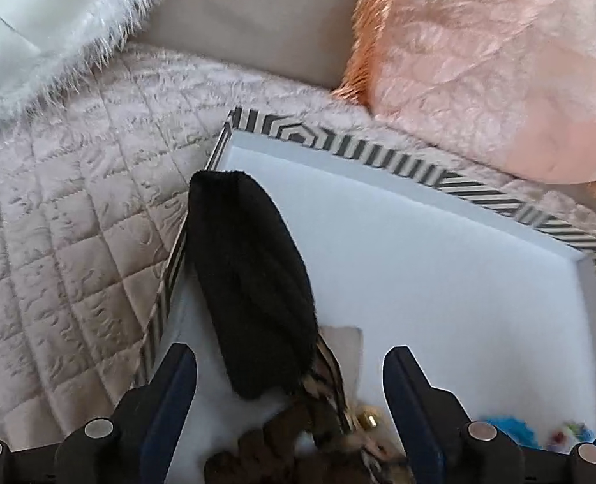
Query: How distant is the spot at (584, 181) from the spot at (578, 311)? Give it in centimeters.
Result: 14.5
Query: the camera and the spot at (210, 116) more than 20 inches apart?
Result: No
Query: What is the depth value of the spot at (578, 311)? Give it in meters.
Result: 0.268
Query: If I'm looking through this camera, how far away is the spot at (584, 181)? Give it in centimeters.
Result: 32.3
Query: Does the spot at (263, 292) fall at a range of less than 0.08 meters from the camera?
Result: No
